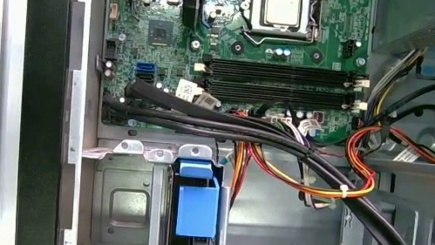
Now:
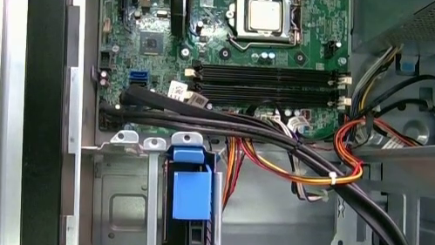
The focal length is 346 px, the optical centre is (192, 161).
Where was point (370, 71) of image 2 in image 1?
[390, 74]
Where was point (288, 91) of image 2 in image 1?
[302, 91]
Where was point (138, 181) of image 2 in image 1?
[140, 177]
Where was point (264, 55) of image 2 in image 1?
[279, 51]
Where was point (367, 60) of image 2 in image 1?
[387, 61]
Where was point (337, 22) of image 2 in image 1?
[359, 19]
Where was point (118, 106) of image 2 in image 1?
[122, 99]
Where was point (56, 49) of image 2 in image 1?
[57, 50]
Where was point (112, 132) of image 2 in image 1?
[116, 127]
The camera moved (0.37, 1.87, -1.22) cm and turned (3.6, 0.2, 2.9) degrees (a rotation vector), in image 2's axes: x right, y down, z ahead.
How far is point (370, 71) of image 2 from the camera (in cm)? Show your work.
In image 1: (390, 74)
Lens distortion: small
Corrected for the turn = (390, 74) rotated by (-3.6, -0.2, -2.9) degrees = (382, 87)
Shift in y = 87 − 71 = 16 px
Pixels from centre = 87 − 161 = -74 px
Depth = (focal length × move down − pixels from centre × move ahead) / shift = (346 × 1.87 − (-74) × (-1.22)) / 16 = (647.02 − 90.28) / 16 = 556.74 / 16 = 34.8 cm
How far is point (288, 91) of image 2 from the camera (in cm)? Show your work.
In image 1: (302, 91)
Lens distortion: small
Corrected for the turn = (302, 91) rotated by (-3.6, -0.2, -2.9) degrees = (296, 108)
Shift in y = 108 − 91 = 17 px
Pixels from centre = 108 − 161 = -53 px
Depth = (focal length × move down − pixels from centre × move ahead) / shift = (346 × 1.87 − (-53) × (-1.22)) / 17 = (647.02 − 64.66) / 17 = 582.36 / 17 = 34.3 cm
